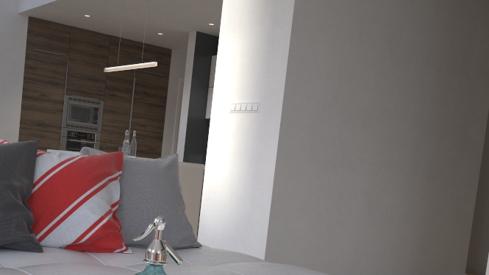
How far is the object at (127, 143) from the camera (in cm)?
647.0
